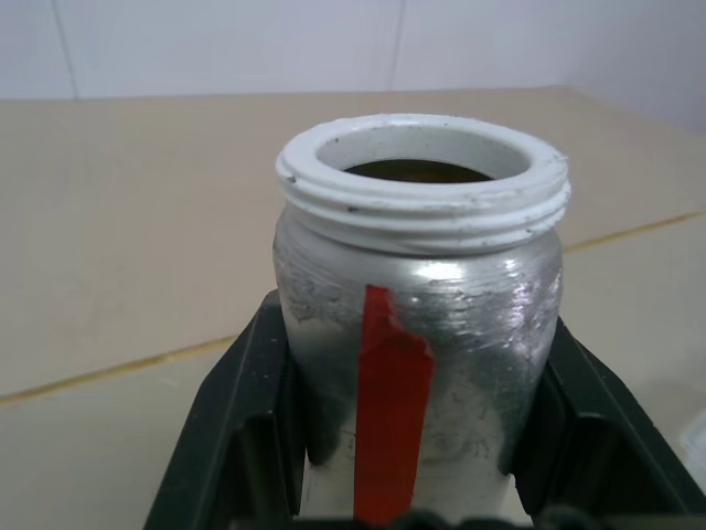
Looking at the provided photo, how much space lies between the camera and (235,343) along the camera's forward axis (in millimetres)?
69

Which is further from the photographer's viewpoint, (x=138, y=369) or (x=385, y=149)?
(x=138, y=369)

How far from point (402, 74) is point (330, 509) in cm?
64.7

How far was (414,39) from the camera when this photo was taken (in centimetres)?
60.9

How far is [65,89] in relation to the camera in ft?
1.532

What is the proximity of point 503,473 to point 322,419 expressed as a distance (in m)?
0.031

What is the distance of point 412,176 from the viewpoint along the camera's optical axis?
0.244ft

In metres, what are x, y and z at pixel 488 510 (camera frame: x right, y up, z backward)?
(0.023, -0.042, -0.074)

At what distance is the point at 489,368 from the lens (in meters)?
0.058

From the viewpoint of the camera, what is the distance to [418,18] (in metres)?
0.595

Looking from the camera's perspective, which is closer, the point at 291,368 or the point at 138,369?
the point at 291,368

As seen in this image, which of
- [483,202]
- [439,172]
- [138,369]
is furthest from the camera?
[138,369]

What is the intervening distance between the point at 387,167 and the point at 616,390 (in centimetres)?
4.9

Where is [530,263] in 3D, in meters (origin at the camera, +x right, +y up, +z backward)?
(0.023, 0.001, -0.057)

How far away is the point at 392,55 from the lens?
1.992 feet

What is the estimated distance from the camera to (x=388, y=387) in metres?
0.058

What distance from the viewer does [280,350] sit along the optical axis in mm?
67

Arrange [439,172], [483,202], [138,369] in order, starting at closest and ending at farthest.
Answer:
[483,202]
[439,172]
[138,369]

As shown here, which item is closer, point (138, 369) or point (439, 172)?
point (439, 172)

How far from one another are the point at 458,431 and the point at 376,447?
0.039ft

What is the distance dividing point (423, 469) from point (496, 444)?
0.039 ft

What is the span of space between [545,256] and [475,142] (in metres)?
0.022

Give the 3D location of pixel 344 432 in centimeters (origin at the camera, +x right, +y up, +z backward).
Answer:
(-0.2, -2.5, -6.5)
